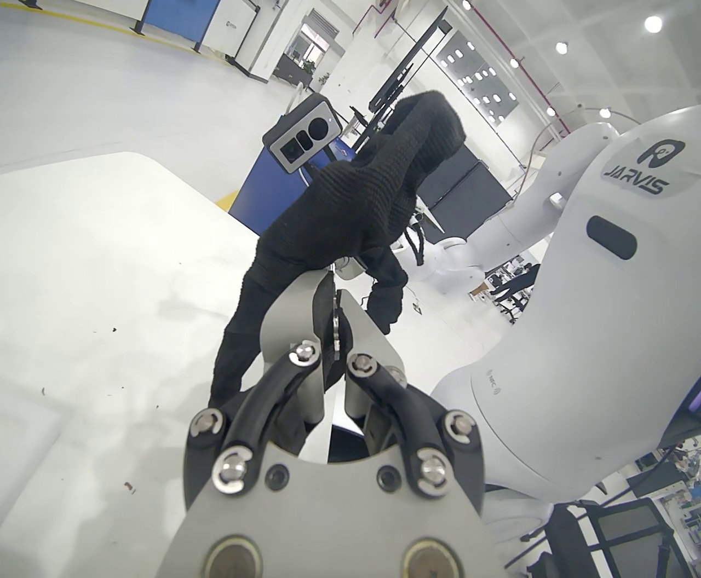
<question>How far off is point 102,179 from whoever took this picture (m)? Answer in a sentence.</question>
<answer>Along the camera's viewing axis, point 102,179 is 0.431 m out.</answer>
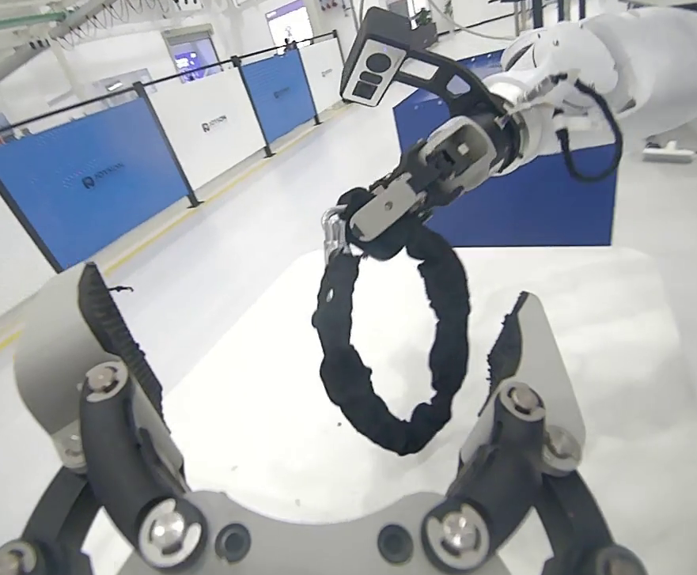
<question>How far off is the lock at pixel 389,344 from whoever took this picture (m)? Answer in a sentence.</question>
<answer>Along the camera's viewing axis, the lock at pixel 389,344 is 0.516 m out.</answer>
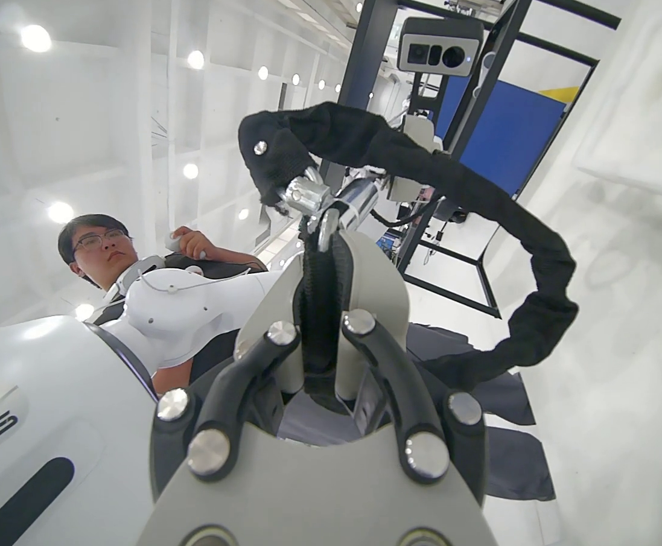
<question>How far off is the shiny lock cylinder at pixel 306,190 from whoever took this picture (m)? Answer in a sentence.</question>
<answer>Along the camera's viewing axis, the shiny lock cylinder at pixel 306,190 is 0.120 m out.</answer>
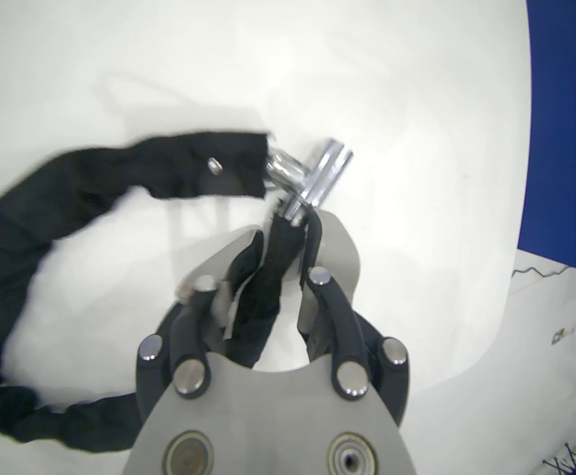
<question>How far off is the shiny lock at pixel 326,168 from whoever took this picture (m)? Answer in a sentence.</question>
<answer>Along the camera's viewing axis, the shiny lock at pixel 326,168 is 0.111 m out.</answer>
